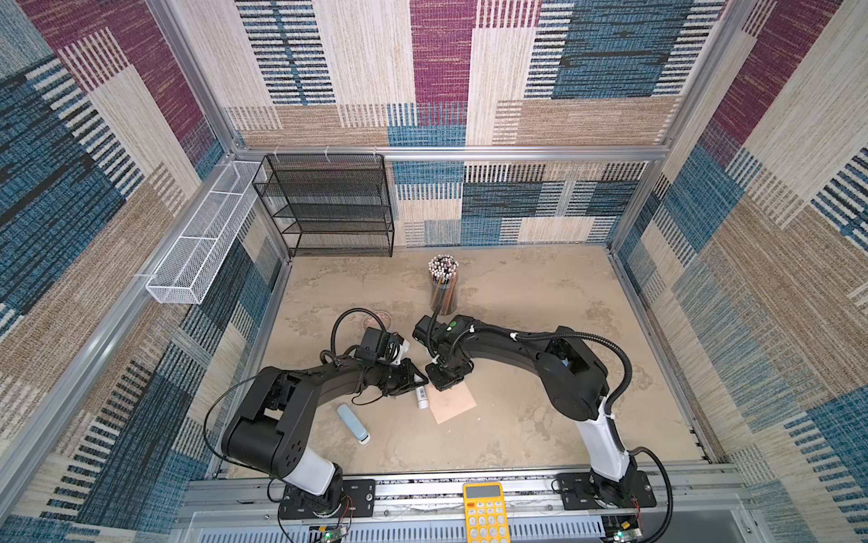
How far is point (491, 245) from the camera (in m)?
1.256
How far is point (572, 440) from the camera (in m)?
0.822
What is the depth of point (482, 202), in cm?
113.0
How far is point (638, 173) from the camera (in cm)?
104.1
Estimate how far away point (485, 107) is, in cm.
88.3
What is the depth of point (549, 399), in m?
0.563
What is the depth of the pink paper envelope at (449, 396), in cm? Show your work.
Actual span ≈ 10.4 cm
Edge pixels: (431, 405), (467, 388)
Span in pixels = √((467 - 431)² + (405 - 388)²) = 40 px
Focal length ≈ 340 px
Distance from the camera = focal length · actual span / span in pixels = 340 · 10.4 / 40 = 88.4 cm
